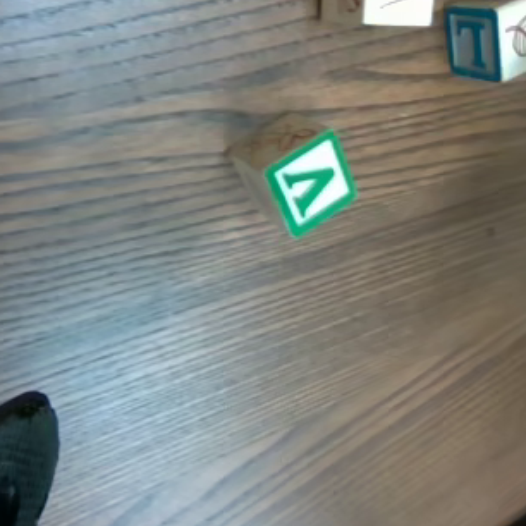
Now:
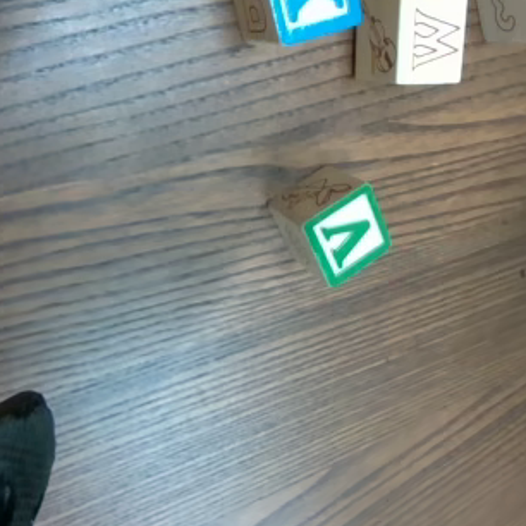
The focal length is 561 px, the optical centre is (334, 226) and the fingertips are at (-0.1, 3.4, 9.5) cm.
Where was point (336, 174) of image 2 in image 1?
[299, 120]
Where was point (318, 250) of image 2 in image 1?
[280, 198]
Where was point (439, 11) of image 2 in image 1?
out of view
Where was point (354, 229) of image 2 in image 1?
[318, 177]
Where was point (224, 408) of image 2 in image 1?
[183, 364]
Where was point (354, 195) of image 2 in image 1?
[318, 140]
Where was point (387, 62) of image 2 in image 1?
[354, 1]
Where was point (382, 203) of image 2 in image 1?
[348, 154]
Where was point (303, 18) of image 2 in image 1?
out of view
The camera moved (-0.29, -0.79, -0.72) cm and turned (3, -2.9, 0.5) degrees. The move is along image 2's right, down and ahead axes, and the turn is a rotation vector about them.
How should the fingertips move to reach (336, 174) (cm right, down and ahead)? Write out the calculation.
In image 1: (299, 120)
Lens distortion: small
With the camera's turn undone = (299, 120) rotated by (-3, 2.9, -0.5) degrees = (327, 151)
Parallax in y = 151 - 174 = -23 px
Pixels from centre = 151 - 226 = -75 px
Depth = (focal length * move down - pixels from centre * move ahead) / parallax = (561 * (-0.79) - (-75) * (-0.72)) / (-23) = (-443.19 - 54) / (-23) = -497.19 / (-23) = 21.6 cm
Right of the camera = (x - centre x) * depth / focal length = (336 - 334) * 21.6 / 561 = 0.1 cm
Down from the camera = (y - centre y) * depth / focal length = (174 - 226) * 21.6 / 561 = -2.0 cm
Offset = (right, down, depth) - fingertips = (0.1, -2.0, 21.6) - (-0.1, 3.4, 9.5) = (0.2, -5.4, 12.1) cm
Between the fingers? no
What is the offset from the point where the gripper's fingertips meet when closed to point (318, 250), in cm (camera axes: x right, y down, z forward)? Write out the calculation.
In image 1: (280, 198)
Lens distortion: small
With the camera's turn undone = (280, 198) rotated by (-3, 2.9, -0.5) degrees = (308, 228)
Parallax in y = 228 - 250 = -22 px
Pixels from centre = 228 - 226 = 2 px
Depth = (focal length * move down - pixels from centre * move ahead) / parallax = (561 * (-0.79) - 2 * (-0.72)) / (-22) = (-443.19 - (-1.44)) / (-22) = -441.75 / (-22) = 20.1 cm
Right of the camera = (x - centre x) * depth / focal length = (318 - 334) * 20.1 / 561 = -0.6 cm
Down from the camera = (y - centre y) * depth / focal length = (250 - 226) * 20.1 / 561 = 0.9 cm
Offset = (right, down, depth) - fingertips = (-0.6, 0.9, 20.1) - (-0.1, 3.4, 9.5) = (-0.5, -2.5, 10.6) cm
Between the fingers? no
